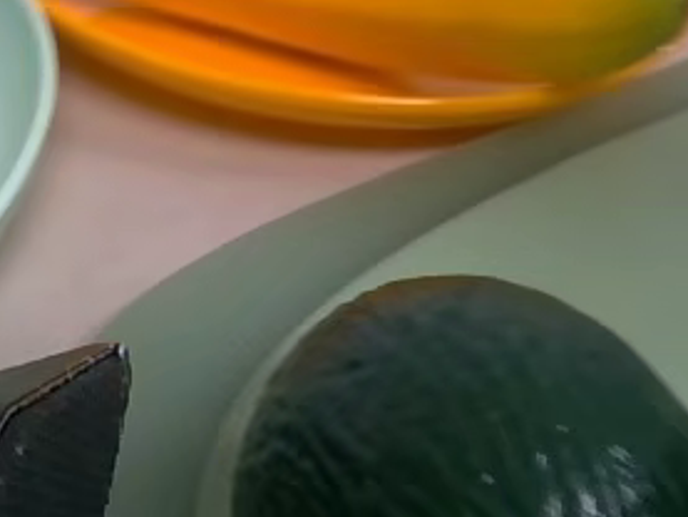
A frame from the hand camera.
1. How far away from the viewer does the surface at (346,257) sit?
About 18.3 cm
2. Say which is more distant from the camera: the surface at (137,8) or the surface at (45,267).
The surface at (137,8)
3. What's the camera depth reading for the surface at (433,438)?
About 9.9 cm
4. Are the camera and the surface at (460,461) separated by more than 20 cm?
No
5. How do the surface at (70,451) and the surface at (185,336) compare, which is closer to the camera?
The surface at (70,451)
